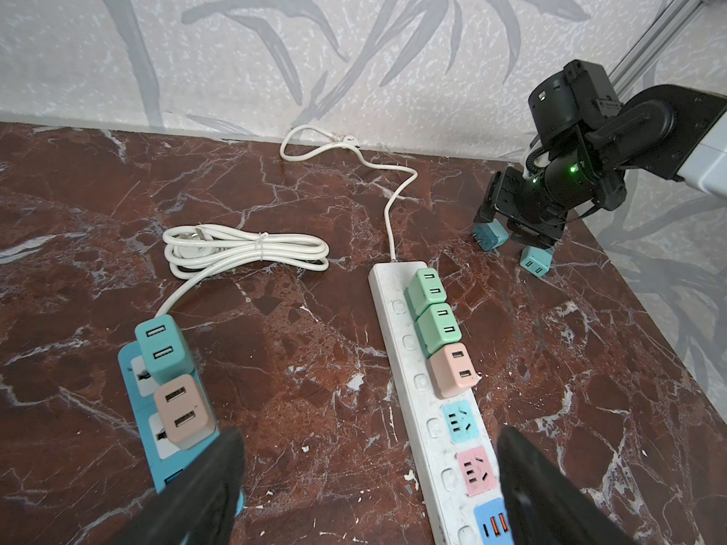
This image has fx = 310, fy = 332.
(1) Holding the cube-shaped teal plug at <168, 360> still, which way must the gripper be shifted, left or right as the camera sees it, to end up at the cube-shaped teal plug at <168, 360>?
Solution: left
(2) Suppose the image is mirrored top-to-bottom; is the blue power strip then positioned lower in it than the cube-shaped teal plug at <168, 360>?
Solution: no
